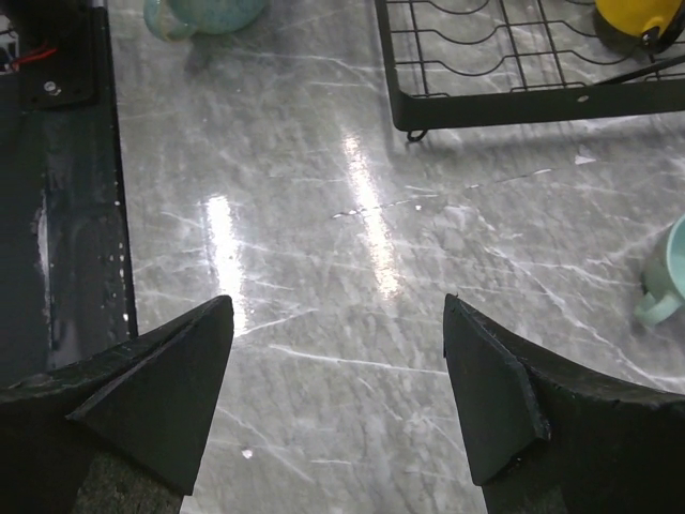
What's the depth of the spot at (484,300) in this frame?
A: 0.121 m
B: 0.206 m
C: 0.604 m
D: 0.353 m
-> D
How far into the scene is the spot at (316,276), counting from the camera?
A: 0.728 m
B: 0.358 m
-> B
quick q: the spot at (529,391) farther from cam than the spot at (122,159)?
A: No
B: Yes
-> A
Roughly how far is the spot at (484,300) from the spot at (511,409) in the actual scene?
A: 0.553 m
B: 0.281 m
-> B
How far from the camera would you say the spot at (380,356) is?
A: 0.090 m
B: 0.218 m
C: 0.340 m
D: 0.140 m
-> C
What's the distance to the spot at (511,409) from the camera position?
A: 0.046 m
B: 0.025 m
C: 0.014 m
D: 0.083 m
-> D
